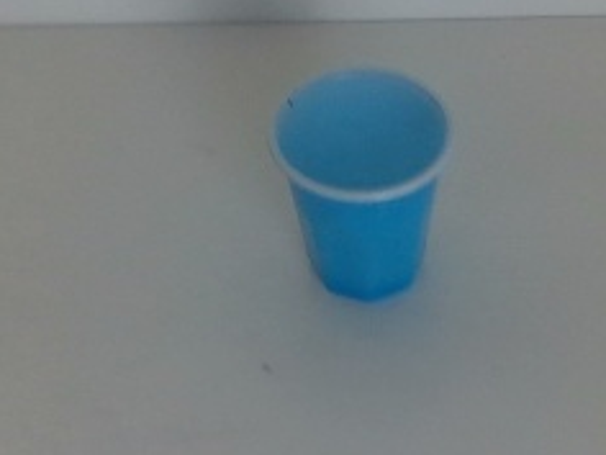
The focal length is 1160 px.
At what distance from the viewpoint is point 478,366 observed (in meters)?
0.478

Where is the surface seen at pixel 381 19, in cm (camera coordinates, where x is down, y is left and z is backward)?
(-11.0, -4.2, -62.1)

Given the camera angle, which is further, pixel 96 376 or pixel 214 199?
pixel 214 199

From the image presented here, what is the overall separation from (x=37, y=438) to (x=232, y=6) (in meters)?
0.252

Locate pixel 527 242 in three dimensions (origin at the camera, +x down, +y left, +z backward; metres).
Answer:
(0.007, -0.102, -0.521)

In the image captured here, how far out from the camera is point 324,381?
0.478 meters

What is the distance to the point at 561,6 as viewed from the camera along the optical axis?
61.0 cm

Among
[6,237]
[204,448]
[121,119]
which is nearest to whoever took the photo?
[204,448]

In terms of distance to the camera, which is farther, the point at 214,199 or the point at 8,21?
the point at 8,21

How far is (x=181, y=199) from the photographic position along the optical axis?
1.802 feet

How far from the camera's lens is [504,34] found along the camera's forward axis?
61.4cm

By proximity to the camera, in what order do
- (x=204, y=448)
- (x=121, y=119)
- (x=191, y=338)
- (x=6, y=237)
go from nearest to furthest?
(x=204, y=448), (x=191, y=338), (x=6, y=237), (x=121, y=119)

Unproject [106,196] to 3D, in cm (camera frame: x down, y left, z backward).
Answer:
(-1.4, 9.1, -55.3)

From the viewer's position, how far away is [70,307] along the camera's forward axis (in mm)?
511

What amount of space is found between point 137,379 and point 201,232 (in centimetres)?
8.2

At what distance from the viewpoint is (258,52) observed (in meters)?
0.613

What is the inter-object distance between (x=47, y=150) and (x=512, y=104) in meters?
0.228

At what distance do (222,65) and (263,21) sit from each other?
0.036 m

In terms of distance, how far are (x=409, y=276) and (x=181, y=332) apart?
101mm

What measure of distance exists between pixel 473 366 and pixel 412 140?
97mm

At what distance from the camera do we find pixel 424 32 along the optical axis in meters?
0.618

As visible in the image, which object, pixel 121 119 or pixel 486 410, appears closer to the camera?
pixel 486 410

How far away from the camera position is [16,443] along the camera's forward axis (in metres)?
0.468
